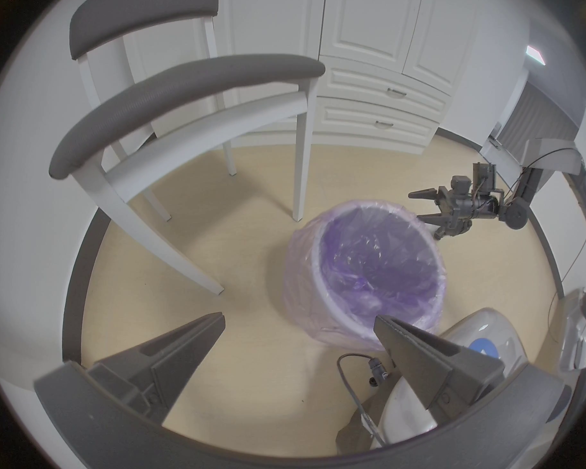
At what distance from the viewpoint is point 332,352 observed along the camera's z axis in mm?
349

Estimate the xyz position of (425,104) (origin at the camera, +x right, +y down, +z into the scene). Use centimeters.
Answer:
(70.0, -69.8, 58.0)

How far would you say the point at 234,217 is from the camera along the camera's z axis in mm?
556

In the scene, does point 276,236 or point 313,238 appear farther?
point 276,236

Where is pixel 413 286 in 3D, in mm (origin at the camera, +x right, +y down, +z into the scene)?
(222, 96, 255)

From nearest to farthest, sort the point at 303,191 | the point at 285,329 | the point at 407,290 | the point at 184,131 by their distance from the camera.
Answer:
1. the point at 184,131
2. the point at 407,290
3. the point at 285,329
4. the point at 303,191

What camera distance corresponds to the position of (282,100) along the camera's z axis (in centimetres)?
21.1

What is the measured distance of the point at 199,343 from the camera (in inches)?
2.59

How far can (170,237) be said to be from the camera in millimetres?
506

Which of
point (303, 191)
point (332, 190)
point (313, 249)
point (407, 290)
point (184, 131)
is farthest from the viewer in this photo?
point (332, 190)

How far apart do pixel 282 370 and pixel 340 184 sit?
0.669 m

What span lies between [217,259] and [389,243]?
1.506 ft

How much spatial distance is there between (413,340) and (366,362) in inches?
16.42

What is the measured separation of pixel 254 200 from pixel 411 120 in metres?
0.946

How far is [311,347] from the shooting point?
1.172 feet

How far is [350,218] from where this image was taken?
0.282m

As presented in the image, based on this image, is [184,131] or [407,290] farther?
[407,290]

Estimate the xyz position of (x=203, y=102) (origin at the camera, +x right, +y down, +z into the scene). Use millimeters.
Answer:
(-397, -582, 558)

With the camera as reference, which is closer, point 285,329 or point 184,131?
point 184,131

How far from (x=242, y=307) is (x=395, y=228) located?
1.332ft

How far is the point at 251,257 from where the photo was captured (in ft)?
1.579

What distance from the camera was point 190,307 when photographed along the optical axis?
0.394 m

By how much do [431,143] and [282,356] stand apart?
70.85 inches
